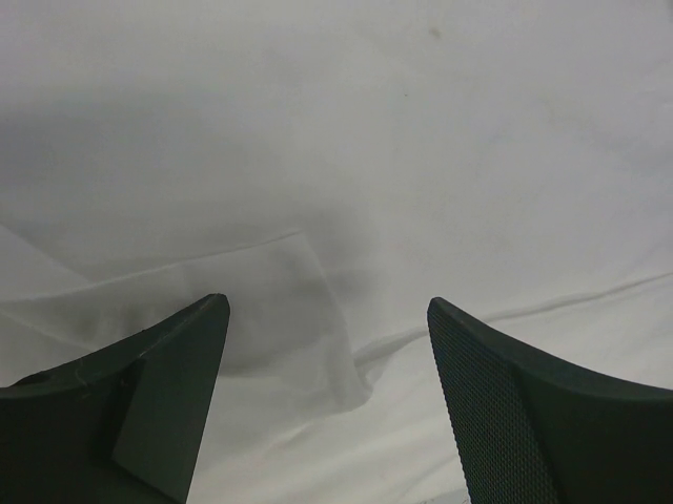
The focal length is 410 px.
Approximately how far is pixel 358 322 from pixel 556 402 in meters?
0.131

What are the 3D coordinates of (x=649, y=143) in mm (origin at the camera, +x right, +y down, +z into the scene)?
(193, -68, 244)

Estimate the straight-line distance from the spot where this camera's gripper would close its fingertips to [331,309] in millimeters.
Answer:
37

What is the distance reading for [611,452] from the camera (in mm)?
55

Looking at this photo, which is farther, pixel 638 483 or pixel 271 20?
pixel 271 20

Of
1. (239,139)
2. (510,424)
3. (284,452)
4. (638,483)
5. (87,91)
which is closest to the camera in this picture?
(638,483)

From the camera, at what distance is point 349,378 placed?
7.84 inches

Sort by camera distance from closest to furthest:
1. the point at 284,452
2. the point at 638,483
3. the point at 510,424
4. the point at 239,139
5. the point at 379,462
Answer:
the point at 638,483 < the point at 510,424 < the point at 239,139 < the point at 284,452 < the point at 379,462

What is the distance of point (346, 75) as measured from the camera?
16.3cm

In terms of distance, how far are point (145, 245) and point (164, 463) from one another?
3.16 inches

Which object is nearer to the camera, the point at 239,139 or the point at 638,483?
the point at 638,483

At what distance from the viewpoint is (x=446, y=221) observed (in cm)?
19.9

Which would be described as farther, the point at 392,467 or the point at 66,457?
the point at 392,467

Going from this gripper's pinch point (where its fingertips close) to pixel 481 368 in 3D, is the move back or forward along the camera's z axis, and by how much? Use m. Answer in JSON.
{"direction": "back", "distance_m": 0.052}

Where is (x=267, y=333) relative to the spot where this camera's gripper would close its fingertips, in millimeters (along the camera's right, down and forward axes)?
(-25, 15, 27)

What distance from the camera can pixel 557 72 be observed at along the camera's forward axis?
0.670 feet

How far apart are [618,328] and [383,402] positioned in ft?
0.607

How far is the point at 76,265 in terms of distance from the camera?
0.466 ft

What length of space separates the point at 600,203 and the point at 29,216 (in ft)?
0.920

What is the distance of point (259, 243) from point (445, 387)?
0.288 ft

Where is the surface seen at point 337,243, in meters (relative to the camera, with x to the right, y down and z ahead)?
(0.004, -0.006, 0.179)

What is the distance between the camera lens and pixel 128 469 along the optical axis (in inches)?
3.10

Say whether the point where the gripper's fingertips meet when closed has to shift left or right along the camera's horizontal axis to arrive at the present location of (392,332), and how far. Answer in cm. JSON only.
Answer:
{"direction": "right", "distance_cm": 3.3}

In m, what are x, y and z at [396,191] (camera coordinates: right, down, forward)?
(0.031, -0.029, 0.185)

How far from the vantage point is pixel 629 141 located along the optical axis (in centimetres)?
23.7

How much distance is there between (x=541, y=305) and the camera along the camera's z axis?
0.241 meters

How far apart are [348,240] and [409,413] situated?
0.105 metres
